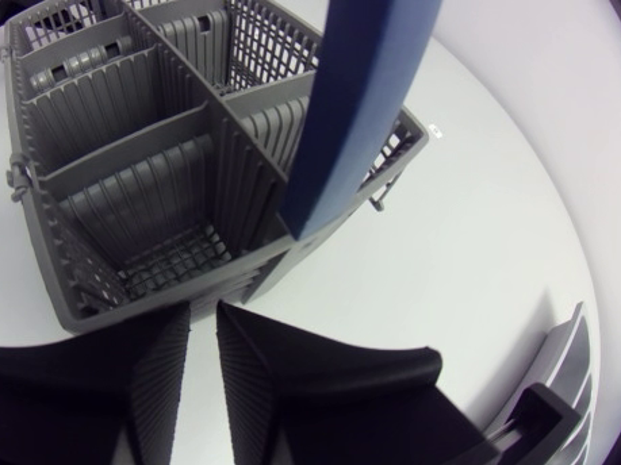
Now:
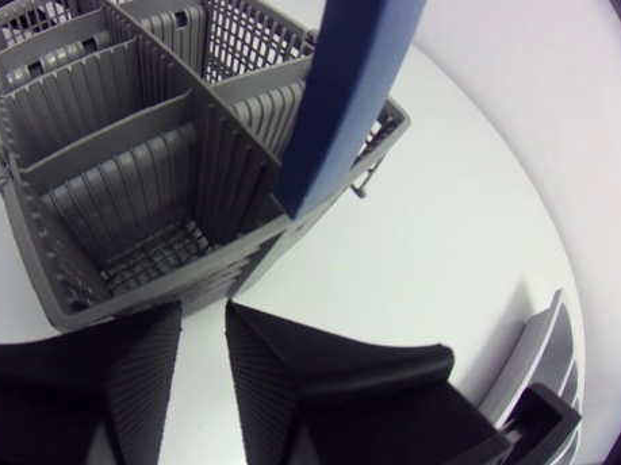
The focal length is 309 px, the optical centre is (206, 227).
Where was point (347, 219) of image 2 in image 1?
[366, 229]
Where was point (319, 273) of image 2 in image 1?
[343, 280]
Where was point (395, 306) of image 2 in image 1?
[414, 315]
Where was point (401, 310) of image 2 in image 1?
[419, 319]
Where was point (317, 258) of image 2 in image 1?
[341, 265]
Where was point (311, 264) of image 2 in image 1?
[335, 270]
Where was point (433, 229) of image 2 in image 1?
[454, 239]
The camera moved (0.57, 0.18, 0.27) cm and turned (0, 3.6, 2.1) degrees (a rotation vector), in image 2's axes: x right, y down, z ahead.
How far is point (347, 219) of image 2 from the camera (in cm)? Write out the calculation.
Same point in image 1: (366, 229)
Lens distortion: too large to triangulate
Estimated depth: about 21.9 cm
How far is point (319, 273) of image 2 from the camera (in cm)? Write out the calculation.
Same point in image 1: (343, 280)
Lens distortion: too large to triangulate
Estimated depth: about 20.0 cm
